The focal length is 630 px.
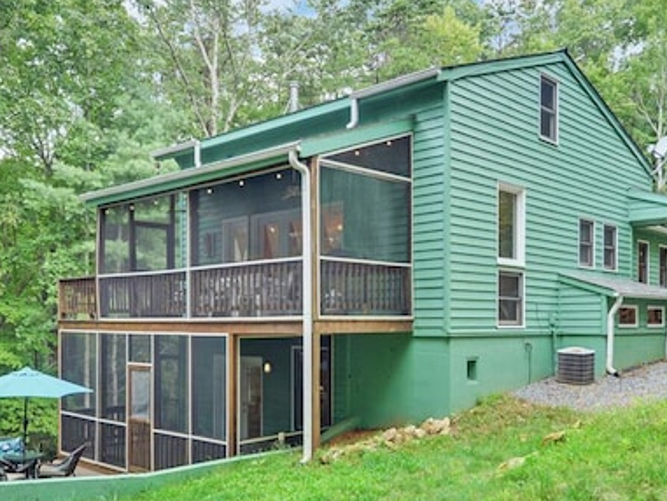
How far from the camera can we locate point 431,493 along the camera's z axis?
6.13 m

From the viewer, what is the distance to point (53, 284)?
17.1m

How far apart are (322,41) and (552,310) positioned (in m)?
16.2

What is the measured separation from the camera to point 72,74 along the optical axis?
64.8ft

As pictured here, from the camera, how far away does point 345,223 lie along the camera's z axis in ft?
32.3

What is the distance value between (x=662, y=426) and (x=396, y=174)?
19.2 ft

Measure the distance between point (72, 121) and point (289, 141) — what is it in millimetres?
8022

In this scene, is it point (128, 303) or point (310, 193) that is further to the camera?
point (128, 303)

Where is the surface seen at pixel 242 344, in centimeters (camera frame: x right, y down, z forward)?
(-157, 163, 1091)

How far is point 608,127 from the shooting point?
47.7ft

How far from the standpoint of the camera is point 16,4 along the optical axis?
17368 millimetres

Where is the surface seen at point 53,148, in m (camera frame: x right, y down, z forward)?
(-8.24, -2.99, 19.16)

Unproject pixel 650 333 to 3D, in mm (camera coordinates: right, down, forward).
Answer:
(6816, 1789, 13153)

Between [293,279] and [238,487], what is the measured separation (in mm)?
3112

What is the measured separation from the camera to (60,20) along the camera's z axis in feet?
61.6

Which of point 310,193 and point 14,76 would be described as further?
point 14,76

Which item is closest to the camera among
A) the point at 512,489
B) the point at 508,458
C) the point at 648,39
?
the point at 512,489

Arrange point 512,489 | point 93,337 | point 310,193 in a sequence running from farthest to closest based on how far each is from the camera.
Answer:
1. point 93,337
2. point 310,193
3. point 512,489

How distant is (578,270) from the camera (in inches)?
523

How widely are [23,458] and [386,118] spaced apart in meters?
8.67

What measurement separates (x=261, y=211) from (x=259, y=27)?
14.6m

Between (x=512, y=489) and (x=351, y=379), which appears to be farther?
(x=351, y=379)

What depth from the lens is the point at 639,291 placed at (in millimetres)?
12211
